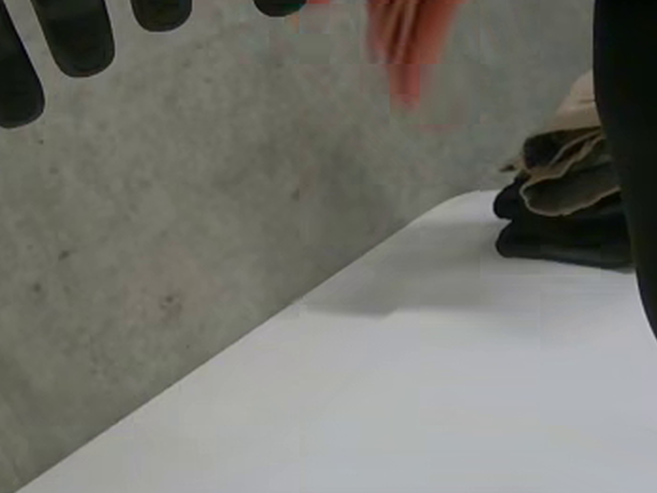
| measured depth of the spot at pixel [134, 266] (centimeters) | 72.4 |
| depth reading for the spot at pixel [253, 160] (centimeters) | 81.7 |
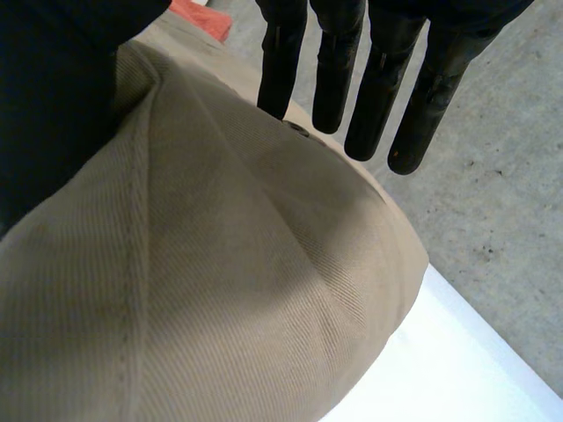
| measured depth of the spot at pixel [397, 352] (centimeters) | 21.6 |
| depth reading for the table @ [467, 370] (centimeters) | 27.9 |
